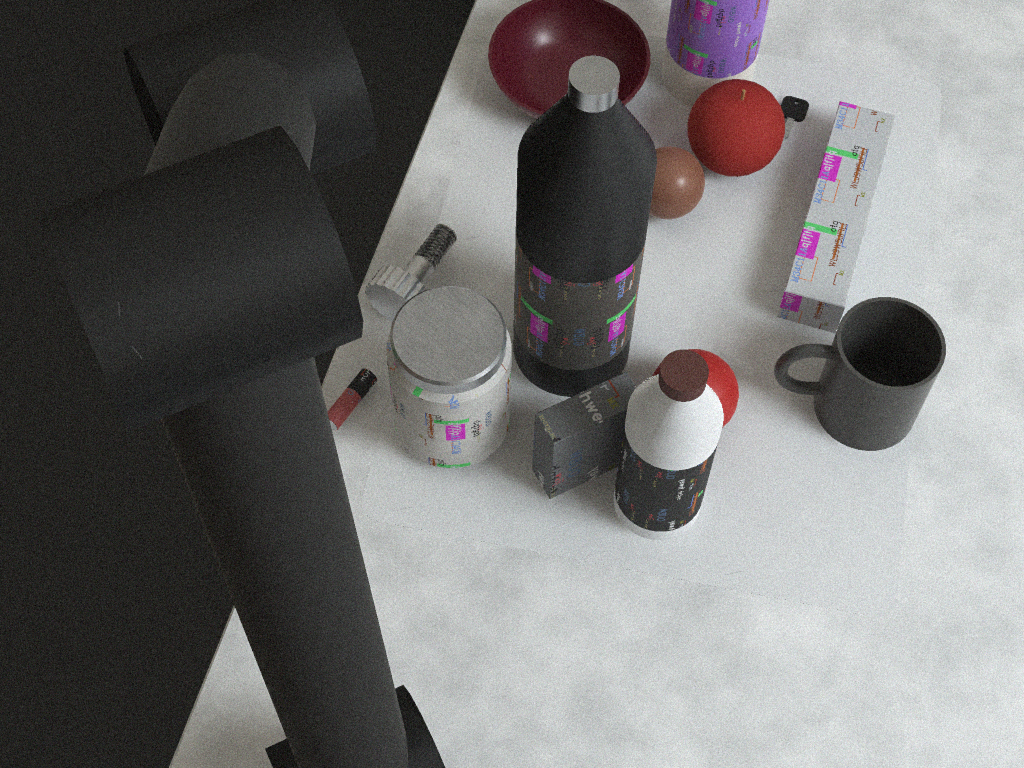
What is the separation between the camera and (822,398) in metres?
1.153

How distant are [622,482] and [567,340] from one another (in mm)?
107

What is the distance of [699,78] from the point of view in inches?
50.54

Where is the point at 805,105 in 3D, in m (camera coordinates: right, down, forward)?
(0.243, -0.231, 1.315)

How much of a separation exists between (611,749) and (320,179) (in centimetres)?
115.9

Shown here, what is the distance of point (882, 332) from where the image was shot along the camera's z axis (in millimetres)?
1154

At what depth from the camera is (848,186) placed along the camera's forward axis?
4.039 ft

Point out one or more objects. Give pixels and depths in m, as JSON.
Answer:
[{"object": "bolt", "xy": [413, 275], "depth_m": 1.192}, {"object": "ball", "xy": [676, 183], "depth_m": 1.215}]

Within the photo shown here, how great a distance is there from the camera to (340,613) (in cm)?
72.2

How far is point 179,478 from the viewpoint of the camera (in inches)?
72.20

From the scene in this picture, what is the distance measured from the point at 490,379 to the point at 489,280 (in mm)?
184

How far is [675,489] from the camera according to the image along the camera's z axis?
1.052 metres

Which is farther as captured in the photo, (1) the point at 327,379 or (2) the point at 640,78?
(2) the point at 640,78

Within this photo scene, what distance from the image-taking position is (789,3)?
1374mm

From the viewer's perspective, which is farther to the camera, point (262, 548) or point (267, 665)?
point (267, 665)

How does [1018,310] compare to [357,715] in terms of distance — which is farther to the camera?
[1018,310]

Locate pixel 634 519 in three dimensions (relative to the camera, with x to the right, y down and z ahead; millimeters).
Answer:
(86, 95, 1108)

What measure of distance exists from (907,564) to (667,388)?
0.264 metres
